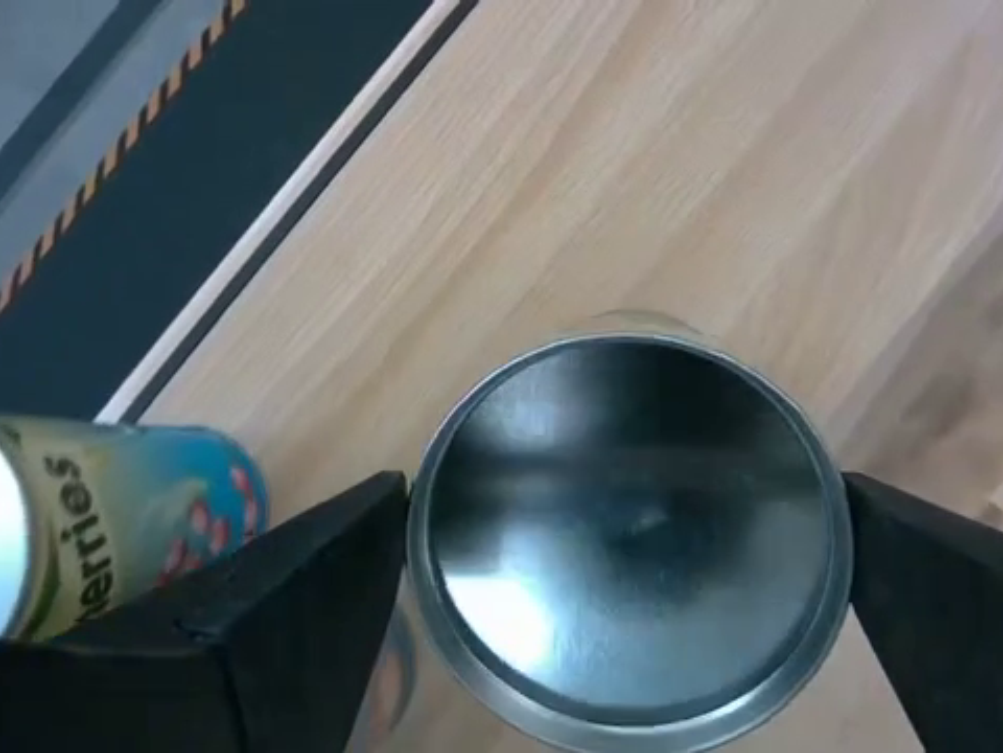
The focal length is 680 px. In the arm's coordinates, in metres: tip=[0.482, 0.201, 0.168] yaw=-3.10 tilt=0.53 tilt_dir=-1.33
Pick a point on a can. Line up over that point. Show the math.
Can: pixel (621, 532)
Spot straight below the gripper: (622, 501)
Error right in the picture ≈ 0.000 m
Error up in the picture ≈ -0.005 m
Picture right, in the arm's axes = (cos(yaw), sin(yaw)) = (cos(-3.10), sin(-3.10)) = (-0.999, -0.042)
Picture up, in the arm's axes = (-sin(yaw), cos(yaw)) = (0.042, -0.999)
Move = error right × picture right + error up × picture up = 0.000 × (-0.999, -0.042) + (-0.005) × (0.042, -0.999) = (0.000, 0.005) m
New position = tip + move = (0.482, 0.201) + (0.000, 0.005) = (0.482, 0.206) m
Distance to move = √(0.000² + 0.005²) = 0.005 m
Already lined up (within 0.02 m)? 0.005 < 0.02, so yes
